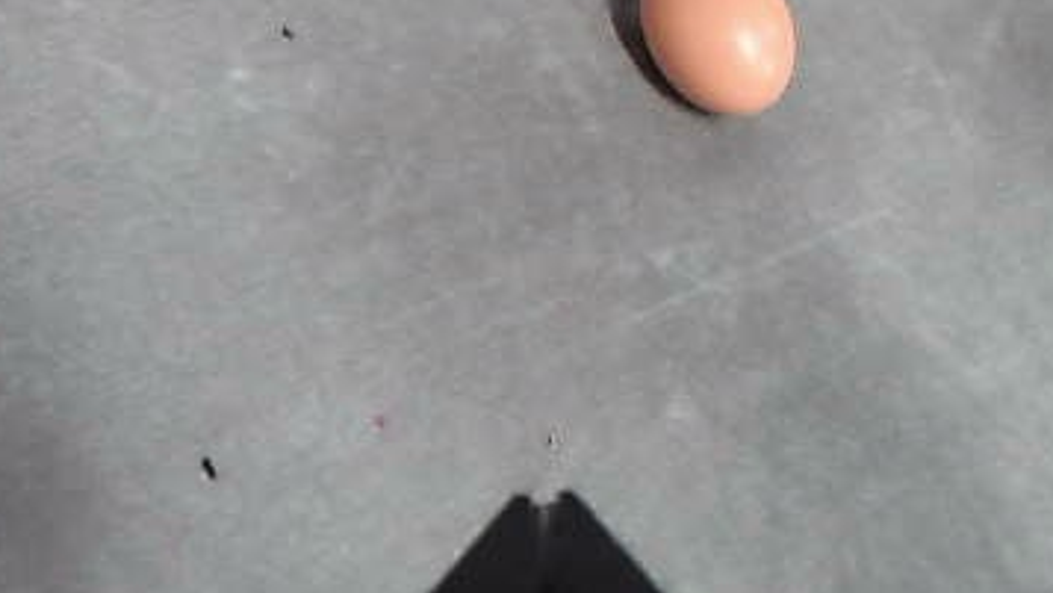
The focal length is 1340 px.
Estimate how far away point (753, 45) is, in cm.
39.9
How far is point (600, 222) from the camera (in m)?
0.384
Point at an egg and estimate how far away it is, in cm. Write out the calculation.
Position in the image: (712, 7)
Endpoints: (641, 25), (791, 25)
Size in pixels = 791 - 641 = 150 px
Real size: about 4.6 cm
Depth = focal length * real size / size in pixels = 1340 * 4.6 / 150 = 41.1 cm
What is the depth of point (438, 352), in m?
0.341
